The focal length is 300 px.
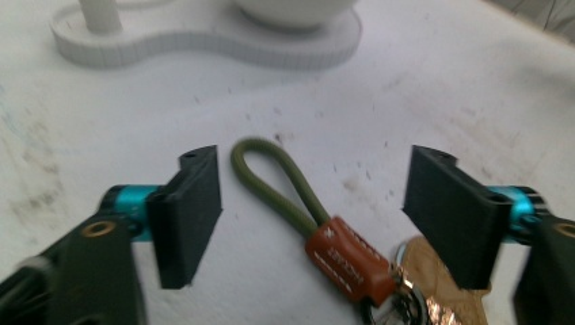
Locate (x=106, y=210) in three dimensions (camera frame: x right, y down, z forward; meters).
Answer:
(-0.047, 0.012, 0.076)

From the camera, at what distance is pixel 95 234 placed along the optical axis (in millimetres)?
64

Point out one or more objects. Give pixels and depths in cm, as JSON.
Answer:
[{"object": "key fob", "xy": [319, 229], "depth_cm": 13.4}]

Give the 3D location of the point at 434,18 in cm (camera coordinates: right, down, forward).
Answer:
(19.4, -19.1, 38.6)

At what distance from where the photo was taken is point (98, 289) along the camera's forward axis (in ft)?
0.164

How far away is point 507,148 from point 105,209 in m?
0.270

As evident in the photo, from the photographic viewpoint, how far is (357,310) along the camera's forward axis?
4.94 inches

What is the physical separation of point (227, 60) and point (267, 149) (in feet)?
0.311

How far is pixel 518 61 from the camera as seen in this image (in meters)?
0.353

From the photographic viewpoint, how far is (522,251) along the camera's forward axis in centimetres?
16.6

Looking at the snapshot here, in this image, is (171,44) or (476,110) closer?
(171,44)

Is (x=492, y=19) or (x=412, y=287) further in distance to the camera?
(x=492, y=19)

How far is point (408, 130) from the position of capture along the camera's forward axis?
0.216 meters

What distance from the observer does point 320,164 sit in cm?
17.6

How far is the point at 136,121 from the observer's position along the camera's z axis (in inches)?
6.55

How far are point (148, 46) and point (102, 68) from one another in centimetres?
3.3

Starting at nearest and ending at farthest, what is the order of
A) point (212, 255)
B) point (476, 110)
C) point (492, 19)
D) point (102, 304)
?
point (102, 304)
point (212, 255)
point (476, 110)
point (492, 19)

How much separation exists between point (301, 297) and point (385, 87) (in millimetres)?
189
